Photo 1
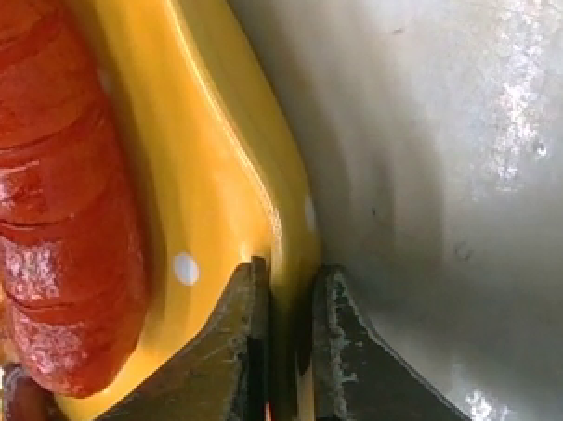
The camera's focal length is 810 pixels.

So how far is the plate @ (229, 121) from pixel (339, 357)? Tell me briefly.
Straight line: 45 millimeters.

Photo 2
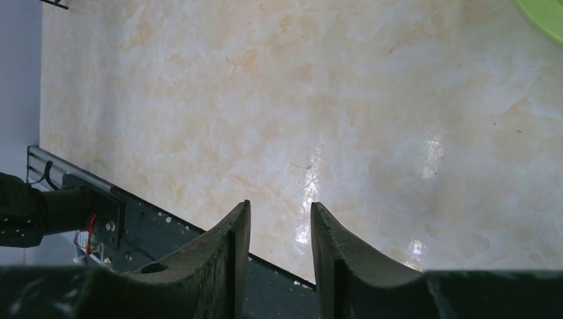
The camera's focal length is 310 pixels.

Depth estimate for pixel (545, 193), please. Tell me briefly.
Maybe 160 millimeters.

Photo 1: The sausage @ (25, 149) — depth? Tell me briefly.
Maybe 146 millimeters.

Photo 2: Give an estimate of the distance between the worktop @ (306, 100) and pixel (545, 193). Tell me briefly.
Just about 165 millimeters.

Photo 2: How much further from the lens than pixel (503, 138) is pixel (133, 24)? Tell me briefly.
231 millimeters farther.

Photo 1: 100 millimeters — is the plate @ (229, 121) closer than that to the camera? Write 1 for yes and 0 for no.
0

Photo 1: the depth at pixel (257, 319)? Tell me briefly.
116 millimeters from the camera.

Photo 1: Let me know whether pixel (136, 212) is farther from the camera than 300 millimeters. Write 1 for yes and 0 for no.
0

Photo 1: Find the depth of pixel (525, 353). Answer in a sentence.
It's 123 millimeters away.

